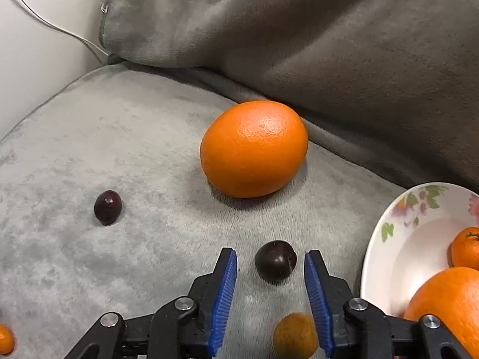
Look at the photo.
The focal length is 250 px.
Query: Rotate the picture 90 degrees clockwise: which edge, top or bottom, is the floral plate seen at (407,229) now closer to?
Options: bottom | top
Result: bottom
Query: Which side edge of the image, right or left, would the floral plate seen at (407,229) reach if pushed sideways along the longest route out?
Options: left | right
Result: left
